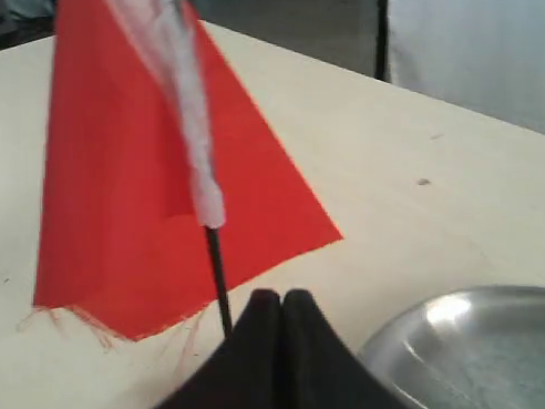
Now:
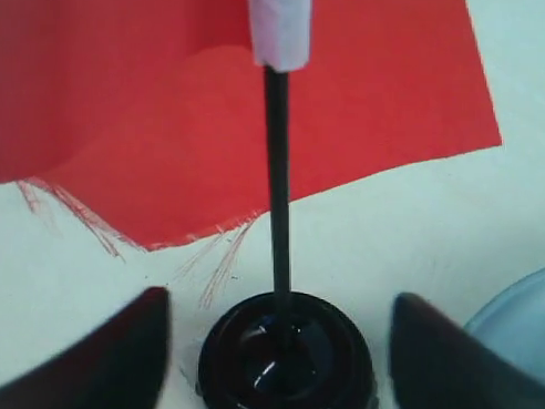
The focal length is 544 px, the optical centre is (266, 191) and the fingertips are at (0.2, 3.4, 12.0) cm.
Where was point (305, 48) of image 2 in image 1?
[222, 216]
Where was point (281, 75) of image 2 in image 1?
[212, 230]
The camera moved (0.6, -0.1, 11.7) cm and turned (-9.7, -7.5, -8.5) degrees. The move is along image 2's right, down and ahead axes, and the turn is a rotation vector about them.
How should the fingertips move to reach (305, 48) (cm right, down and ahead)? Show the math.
Match in image 1: (222, 216)
Lens distortion: small
Corrected for the turn = (222, 216) rotated by (9.7, 7.5, 8.5) degrees = (297, 122)
Parallax in y = 122 − 48 = 74 px
Pixels from centre = 122 − 191 = -69 px
Depth = (focal length × move down − pixels from centre × move ahead) / parallax = (544 × (-0.1) − (-69) × 11.7) / 74 = (-54.4 − (-807.3)) / 74 = 752.9 / 74 = 10.2 cm
Right of the camera = (x − centre x) × depth / focal length = (305 − 266) × 10.2 / 544 = 0.7 cm
Down from the camera = (y − centre y) × depth / focal length = (48 − 191) × 10.2 / 544 = -2.7 cm
From the fingertips = (right, down, depth) − fingertips = (0.7, -2.7, 10.2) − (0.2, 3.4, 12.0) = (0.5, -6.1, -1.8) cm
If I closed now, would that point be between the fingertips? no
